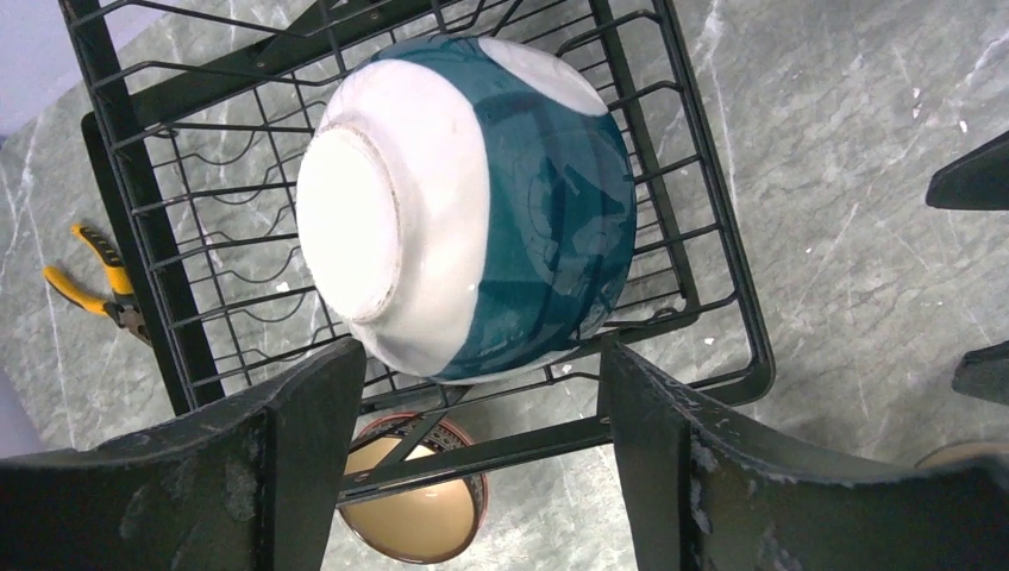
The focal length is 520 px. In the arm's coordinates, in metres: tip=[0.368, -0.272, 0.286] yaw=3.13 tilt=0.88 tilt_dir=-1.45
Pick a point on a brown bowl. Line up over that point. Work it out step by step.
Brown bowl: at (418, 524)
Going straight down, the gripper lands at: (482, 348)
Offset right in the image ≈ -0.096 m
Offset up in the image ≈ -0.169 m
Image right, in the arm's axes = (cos(yaw), sin(yaw)) = (cos(3.13), sin(3.13)) = (-1.000, 0.012)
Image up, in the arm's axes = (-sin(yaw), cos(yaw)) = (-0.012, -1.000)
Move = offset right * image right + offset up * image up = -0.096 * (-1.000, 0.012) + (-0.169) * (-0.012, -1.000) = (0.098, 0.168) m
New position = tip + move = (0.368, -0.272) + (0.098, 0.168) = (0.466, -0.104) m
Length of the move = sqrt(0.098^2 + 0.168^2) = 0.194 m
Lined up already (within 0.02 m)? 0.194 >= 0.02, so no
